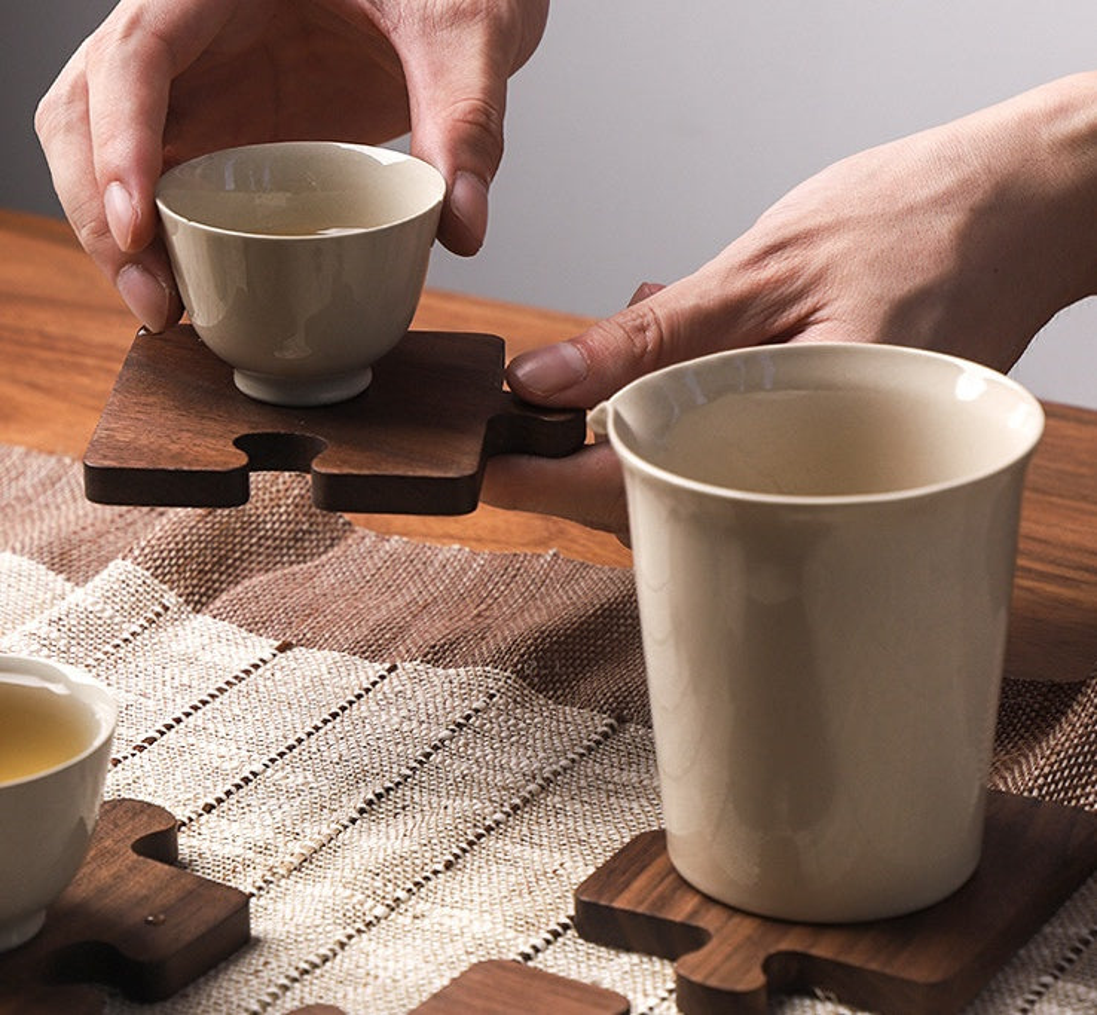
Question: Say how far the dark wood coaster @ column 338, row 442 is from the ceramic teacup @ column 825, row 615. [centimetres]
Answer: 15.4 centimeters

Question: What's the camera depth reading for the ceramic teacup @ column 825, row 615? [centimetres]
Answer: 48.9 centimeters

Question: please estimate depth for the surface at column 858, row 272
[centimetres]
Answer: 63.0 centimeters

Question: Compare the depth of the surface at column 188, row 798 and the surface at column 1017, row 416. Which is farther?
Answer: the surface at column 188, row 798

Question: How far does the camera sit from the surface at column 400, row 615? [centimetres]
Answer: 66.8 centimeters

Question: What is the true 3D distance from the surface at column 1017, row 416 to the surface at column 188, row 798? [centimetres]
Answer: 19.9 centimeters

Question: Distance of the small white teacup @ column 302, row 260 from the lens? [centimetres]
Answer: 59.2 centimeters

Question: i need the depth for the dark wood coaster @ column 338, row 442
[centimetres]
Answer: 60.5 centimeters

